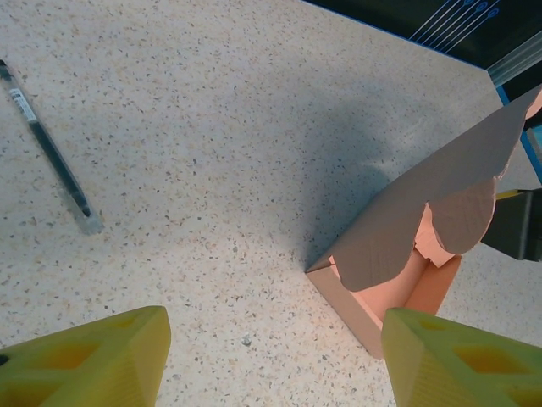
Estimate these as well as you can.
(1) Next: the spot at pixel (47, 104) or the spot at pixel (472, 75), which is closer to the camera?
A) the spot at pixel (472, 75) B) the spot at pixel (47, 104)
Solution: B
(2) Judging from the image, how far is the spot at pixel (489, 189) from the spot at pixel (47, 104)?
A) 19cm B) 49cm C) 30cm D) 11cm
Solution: C
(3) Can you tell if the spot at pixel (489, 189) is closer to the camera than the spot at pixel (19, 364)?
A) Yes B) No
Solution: B
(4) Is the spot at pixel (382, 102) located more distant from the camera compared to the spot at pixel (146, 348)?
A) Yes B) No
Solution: A
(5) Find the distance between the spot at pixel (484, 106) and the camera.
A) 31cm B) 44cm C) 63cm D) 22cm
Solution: C
